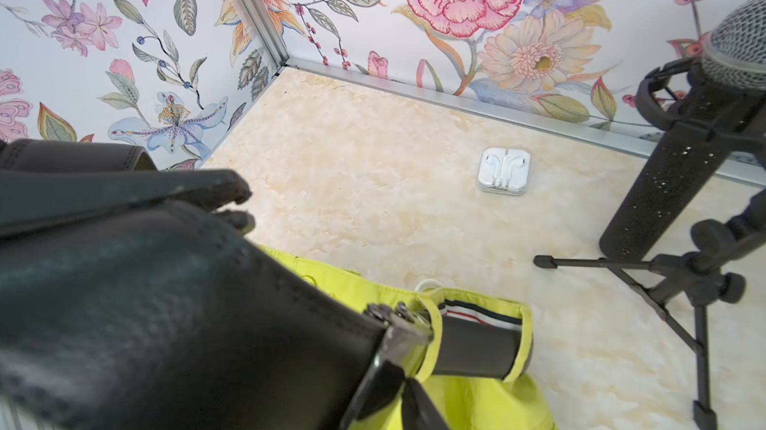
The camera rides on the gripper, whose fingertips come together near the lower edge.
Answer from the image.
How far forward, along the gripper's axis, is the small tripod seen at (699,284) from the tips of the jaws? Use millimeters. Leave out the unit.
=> 139
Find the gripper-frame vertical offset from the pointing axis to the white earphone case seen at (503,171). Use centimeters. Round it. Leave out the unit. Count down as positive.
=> 5
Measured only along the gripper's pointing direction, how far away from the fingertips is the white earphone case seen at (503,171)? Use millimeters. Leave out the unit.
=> 341
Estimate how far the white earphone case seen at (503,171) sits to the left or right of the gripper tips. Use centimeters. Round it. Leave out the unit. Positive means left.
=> -21
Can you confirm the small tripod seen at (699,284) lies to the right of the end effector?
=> yes
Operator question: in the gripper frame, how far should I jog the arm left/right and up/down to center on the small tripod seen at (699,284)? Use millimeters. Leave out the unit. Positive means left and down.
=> (-270, 67)
